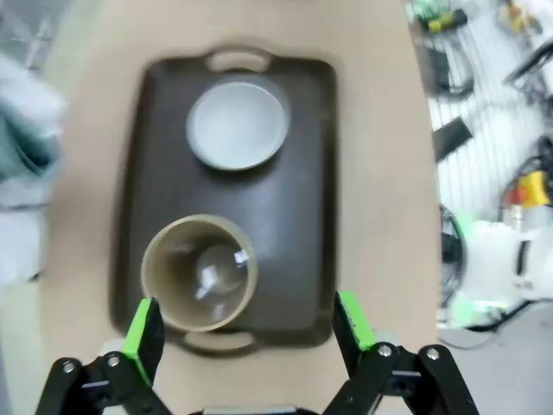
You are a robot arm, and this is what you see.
Operator: So how far is the surface at <225, 392> from the tan cup @ <199, 272>? No need to be exact. Answer in a sentence.
Robot: The distance is about 0.17 metres.
Operator: Find the depth of the surface at <222, 72>. No need to be exact. Answer in a sentence.
Robot: It's 0.44 metres away.
Operator: quick q: the tan cup @ <199, 272> under 0.19 metres from the cam? (Y/N)
Robot: N
